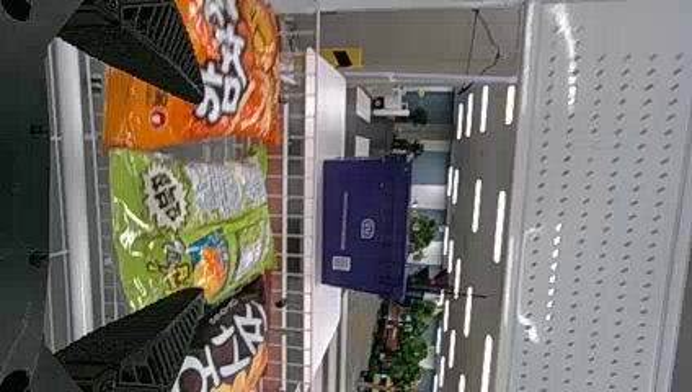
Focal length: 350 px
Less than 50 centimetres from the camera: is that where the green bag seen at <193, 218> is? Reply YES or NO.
YES.

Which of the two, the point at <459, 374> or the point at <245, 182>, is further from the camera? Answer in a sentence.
I'd go with the point at <459, 374>.

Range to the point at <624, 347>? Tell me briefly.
Close to 42.0 centimetres.

